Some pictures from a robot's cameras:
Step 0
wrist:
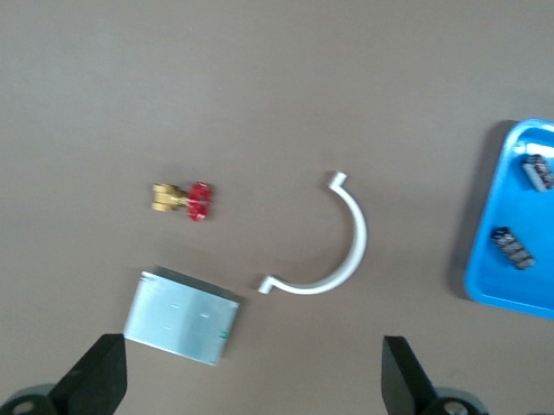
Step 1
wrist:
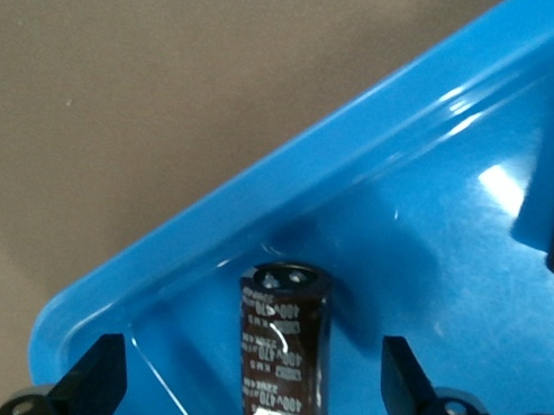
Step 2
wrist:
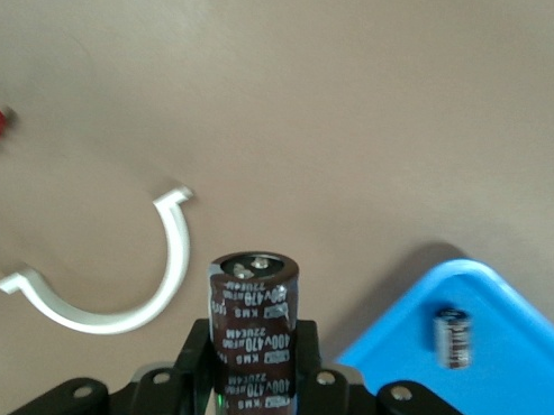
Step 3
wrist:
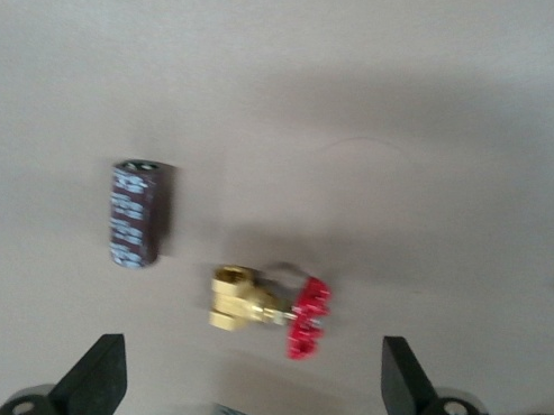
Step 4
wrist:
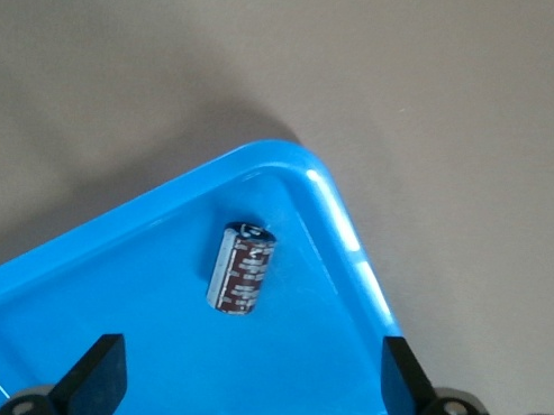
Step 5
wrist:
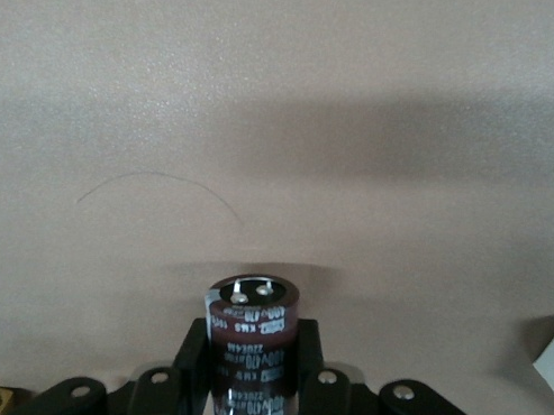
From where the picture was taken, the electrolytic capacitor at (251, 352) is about 13.1 cm away.
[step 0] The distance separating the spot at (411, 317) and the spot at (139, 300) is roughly 38.7 cm.
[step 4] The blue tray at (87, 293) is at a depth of 25.9 cm.
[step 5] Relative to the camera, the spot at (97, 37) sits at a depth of 15.7 cm.
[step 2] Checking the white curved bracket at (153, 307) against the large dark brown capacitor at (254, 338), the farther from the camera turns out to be the white curved bracket.
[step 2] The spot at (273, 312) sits 13.0 cm from the camera.
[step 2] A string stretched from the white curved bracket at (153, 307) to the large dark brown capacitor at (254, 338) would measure 29.2 cm.
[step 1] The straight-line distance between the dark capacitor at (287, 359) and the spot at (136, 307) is 5.7 cm.
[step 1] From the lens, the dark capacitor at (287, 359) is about 13.2 cm away.
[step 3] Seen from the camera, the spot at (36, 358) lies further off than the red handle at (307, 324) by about 7.3 cm.
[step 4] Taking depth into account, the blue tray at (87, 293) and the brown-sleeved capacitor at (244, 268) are 9.9 cm apart.
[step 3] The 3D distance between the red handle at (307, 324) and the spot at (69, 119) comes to 19.2 cm.
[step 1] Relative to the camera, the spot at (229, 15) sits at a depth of 13.8 cm.
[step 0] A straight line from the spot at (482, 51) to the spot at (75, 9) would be 54.6 cm long.
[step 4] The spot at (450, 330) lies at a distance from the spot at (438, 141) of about 13.4 cm.
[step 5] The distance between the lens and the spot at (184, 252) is 17.3 cm.
